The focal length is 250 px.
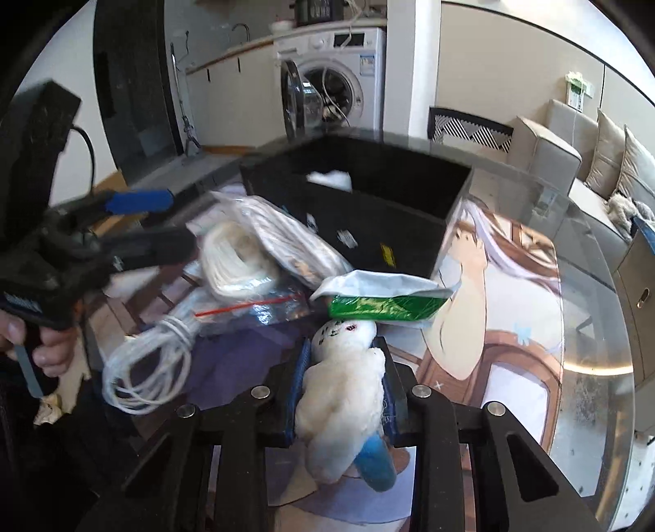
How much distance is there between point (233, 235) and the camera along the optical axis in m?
0.17

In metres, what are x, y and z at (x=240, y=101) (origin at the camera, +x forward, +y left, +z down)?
(1.328, 0.703, -1.285)

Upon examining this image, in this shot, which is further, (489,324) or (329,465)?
(489,324)

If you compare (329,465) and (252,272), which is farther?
(252,272)

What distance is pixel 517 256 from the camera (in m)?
0.22

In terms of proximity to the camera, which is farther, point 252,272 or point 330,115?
point 330,115

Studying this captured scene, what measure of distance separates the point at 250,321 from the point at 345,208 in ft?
0.32

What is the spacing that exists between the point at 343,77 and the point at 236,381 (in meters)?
1.25

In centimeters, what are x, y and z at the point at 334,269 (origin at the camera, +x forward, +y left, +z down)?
(14.0, 0.3, -0.7)

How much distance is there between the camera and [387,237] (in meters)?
0.15

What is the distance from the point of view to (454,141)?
1283 millimetres

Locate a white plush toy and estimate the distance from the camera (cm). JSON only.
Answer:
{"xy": [342, 389], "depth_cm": 7.8}

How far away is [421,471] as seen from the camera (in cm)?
4.7

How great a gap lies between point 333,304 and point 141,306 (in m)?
0.20

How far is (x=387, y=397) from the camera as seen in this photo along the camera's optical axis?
80mm

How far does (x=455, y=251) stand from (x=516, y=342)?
104 millimetres

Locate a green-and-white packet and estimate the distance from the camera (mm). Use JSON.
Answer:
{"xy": [385, 305], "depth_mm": 125}

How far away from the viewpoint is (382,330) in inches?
6.59

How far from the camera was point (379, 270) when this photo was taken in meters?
0.18
